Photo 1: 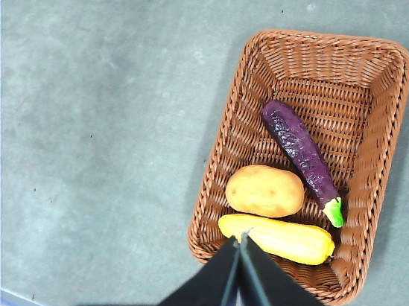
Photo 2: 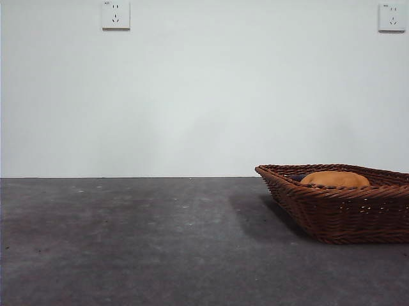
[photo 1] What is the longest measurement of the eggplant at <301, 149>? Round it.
15 centimetres
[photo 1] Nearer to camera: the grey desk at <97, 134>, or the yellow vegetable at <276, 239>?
the yellow vegetable
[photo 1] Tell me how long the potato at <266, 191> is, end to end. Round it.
9 centimetres
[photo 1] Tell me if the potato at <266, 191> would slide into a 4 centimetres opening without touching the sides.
no
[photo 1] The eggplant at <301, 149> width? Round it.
3 centimetres
